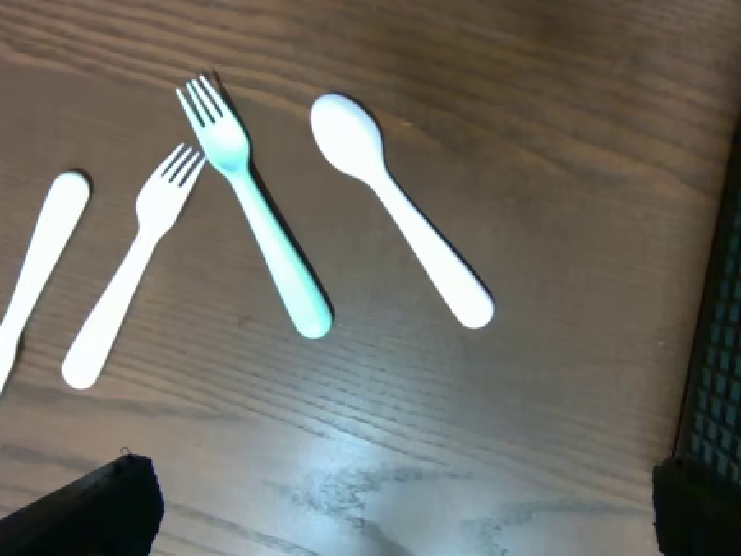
Fingertips: closer than 35cm to the mint fork located at (257,214)?
Yep.

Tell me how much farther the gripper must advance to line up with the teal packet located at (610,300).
No teal packet visible.

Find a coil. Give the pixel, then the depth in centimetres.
Not in frame.

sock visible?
Nope.

